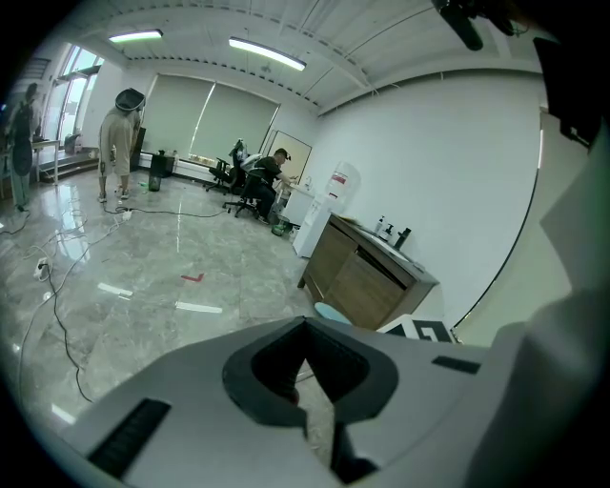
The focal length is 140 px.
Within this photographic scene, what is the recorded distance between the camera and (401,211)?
105.8 cm

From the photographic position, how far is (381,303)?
0.623 metres

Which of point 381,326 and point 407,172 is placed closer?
point 381,326

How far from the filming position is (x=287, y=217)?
2.302 metres

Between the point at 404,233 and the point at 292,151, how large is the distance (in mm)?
3089

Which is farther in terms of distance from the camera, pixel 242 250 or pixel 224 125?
pixel 224 125

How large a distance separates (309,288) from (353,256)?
54.4cm

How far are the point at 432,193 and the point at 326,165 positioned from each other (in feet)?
6.142

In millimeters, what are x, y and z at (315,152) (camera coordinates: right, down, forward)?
(257, -2048, 2799)

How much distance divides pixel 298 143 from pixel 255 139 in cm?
108.4

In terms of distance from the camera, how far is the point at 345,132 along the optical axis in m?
1.961

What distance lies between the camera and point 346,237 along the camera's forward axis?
0.937 m

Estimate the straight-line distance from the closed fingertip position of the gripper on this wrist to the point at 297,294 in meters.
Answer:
1.221

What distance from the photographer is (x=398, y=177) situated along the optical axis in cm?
110.8

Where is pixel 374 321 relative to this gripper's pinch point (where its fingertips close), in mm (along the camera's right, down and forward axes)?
(346, 331, 527)

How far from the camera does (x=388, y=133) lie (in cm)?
123.7

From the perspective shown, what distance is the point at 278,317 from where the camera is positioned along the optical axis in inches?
38.11

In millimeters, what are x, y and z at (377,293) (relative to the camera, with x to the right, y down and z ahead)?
(366, 235, 649)

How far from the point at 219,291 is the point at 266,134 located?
12.057 ft

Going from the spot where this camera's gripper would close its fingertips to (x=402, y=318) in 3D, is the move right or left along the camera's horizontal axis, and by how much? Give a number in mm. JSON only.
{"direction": "right", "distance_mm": 84}

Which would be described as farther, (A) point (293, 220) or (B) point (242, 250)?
(A) point (293, 220)

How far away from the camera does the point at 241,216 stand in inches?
88.39

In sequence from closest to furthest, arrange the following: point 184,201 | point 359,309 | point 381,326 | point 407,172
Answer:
1. point 381,326
2. point 359,309
3. point 407,172
4. point 184,201

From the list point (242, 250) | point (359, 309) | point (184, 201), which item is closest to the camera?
point (359, 309)

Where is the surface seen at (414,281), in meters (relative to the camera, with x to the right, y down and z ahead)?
(0.470, 0.153, 0.518)

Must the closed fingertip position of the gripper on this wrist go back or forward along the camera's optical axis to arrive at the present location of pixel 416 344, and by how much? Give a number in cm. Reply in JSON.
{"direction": "back", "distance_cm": 5.6}

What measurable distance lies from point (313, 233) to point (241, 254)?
869mm
